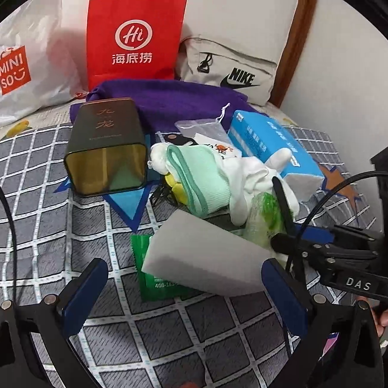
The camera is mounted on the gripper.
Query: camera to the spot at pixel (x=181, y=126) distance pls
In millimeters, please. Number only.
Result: 254
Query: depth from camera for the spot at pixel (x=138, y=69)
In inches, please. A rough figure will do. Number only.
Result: 14
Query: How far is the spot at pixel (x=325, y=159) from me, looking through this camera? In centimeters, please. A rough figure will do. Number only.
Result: 39
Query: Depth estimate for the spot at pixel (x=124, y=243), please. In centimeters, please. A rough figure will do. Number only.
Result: 15
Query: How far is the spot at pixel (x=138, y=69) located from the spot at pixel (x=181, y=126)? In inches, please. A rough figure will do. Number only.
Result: 10
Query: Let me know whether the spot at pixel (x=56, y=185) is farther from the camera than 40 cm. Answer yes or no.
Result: no
